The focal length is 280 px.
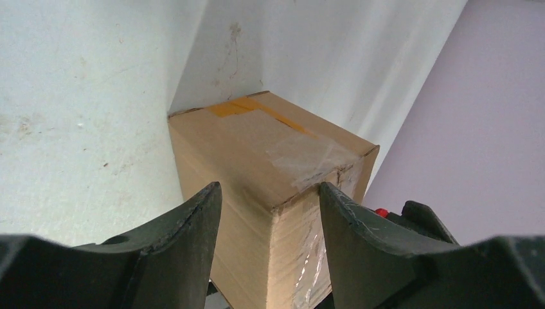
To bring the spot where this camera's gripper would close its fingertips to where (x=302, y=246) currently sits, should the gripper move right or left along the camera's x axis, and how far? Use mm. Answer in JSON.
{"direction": "right", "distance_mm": 19}

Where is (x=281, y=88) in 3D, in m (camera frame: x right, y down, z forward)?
(0.007, -0.067, 0.279)

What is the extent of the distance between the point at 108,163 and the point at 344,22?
278 mm

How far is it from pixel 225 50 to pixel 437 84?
0.69 metres

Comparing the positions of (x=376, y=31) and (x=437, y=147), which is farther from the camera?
(x=437, y=147)

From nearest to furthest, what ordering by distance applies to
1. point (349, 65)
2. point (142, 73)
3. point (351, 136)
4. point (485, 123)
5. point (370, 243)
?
1. point (370, 243)
2. point (142, 73)
3. point (351, 136)
4. point (349, 65)
5. point (485, 123)

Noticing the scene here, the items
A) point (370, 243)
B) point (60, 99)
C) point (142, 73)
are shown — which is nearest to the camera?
point (370, 243)

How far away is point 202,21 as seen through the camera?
0.19 m

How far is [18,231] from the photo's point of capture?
16.0 centimetres

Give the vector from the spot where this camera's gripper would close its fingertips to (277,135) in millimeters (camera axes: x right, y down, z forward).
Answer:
(5, -31, 39)

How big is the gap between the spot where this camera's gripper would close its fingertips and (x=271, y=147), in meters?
0.04

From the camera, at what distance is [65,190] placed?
0.553 feet

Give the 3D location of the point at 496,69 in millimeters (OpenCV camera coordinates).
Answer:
(530, -205, 653)

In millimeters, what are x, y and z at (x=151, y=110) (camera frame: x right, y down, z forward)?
(-84, -31, 187)

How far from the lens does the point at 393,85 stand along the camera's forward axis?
52.3 cm

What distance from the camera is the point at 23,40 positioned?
12.6 cm

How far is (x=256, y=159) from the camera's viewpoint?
162 millimetres

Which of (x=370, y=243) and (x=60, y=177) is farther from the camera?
(x=60, y=177)

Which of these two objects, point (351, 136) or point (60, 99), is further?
point (351, 136)

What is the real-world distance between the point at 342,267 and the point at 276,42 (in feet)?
0.67

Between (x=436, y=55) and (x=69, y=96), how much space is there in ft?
2.45

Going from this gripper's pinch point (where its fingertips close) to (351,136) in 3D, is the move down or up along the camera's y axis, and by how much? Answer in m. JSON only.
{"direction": "up", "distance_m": 0.031}

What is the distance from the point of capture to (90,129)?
164 millimetres

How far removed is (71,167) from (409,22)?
1.645ft

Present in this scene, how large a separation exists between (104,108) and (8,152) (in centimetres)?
5.0

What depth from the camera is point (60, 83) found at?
144 millimetres

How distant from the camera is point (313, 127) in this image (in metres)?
0.20
